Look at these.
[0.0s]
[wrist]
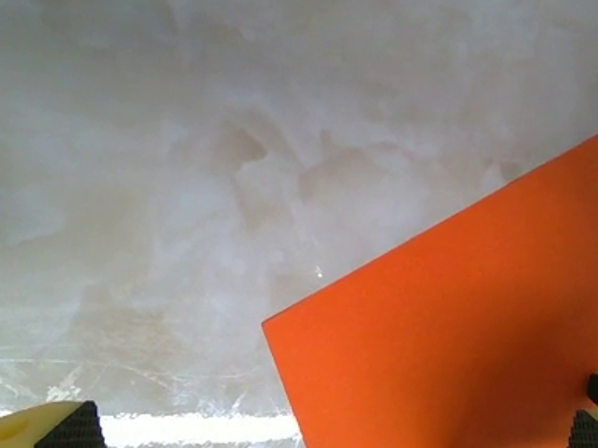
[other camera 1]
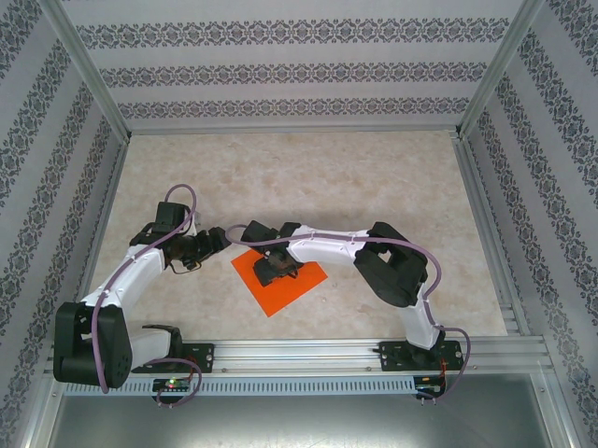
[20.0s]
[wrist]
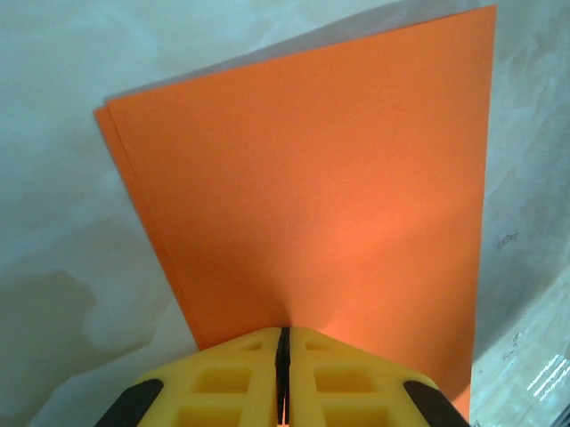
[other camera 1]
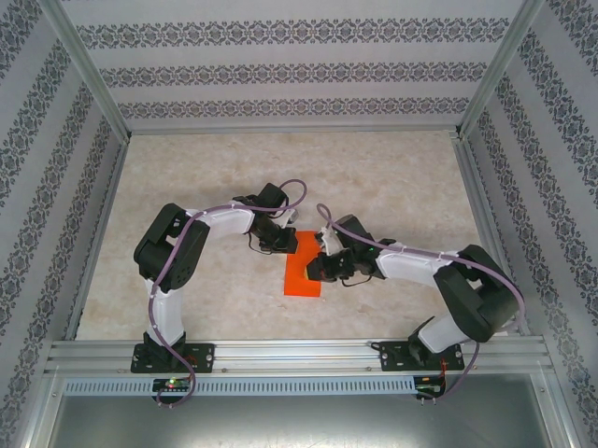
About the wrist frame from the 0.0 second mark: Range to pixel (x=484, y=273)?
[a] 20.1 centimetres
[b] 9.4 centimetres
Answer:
a
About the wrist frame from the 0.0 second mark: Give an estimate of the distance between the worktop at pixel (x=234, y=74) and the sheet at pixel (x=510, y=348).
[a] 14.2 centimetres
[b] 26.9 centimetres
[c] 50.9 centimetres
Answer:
a
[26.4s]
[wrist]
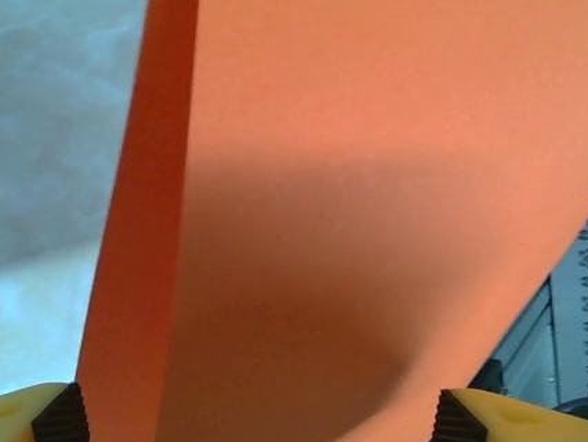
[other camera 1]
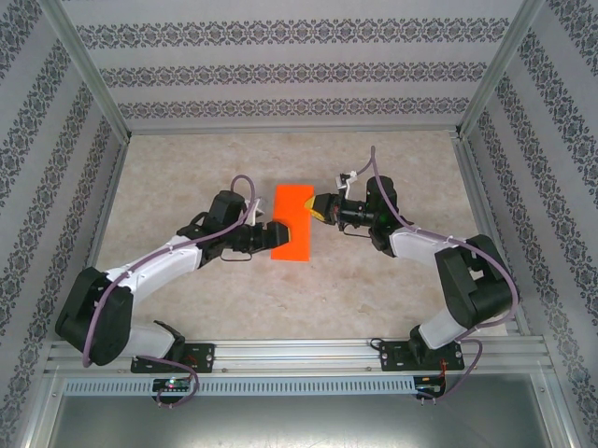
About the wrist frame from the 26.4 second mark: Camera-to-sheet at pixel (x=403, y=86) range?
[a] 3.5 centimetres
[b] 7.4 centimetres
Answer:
b
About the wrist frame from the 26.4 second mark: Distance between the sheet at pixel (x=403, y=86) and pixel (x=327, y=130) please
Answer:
1.2 centimetres
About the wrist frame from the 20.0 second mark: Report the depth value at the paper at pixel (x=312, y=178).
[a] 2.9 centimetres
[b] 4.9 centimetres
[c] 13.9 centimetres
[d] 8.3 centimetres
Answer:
d
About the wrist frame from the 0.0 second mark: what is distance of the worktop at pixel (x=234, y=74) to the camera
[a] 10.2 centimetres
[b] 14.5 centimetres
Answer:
b
